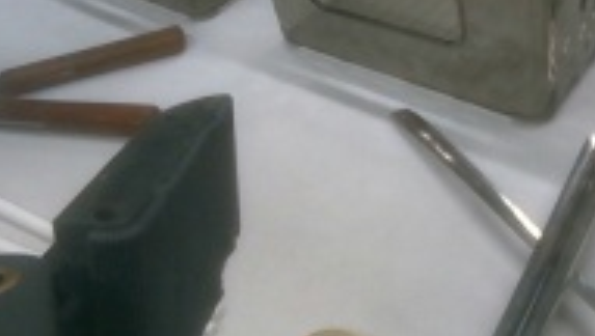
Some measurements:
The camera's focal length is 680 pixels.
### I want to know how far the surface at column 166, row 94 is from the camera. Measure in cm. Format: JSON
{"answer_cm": 34.2}

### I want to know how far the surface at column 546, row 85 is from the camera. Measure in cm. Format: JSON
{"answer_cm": 25.3}

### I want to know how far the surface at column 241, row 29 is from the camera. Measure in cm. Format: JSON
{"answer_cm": 37.1}

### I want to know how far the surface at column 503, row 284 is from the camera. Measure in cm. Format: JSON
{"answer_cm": 22.1}

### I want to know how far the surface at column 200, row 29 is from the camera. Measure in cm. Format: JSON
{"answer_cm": 38.0}

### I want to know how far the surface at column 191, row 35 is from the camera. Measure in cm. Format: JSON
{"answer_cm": 37.7}

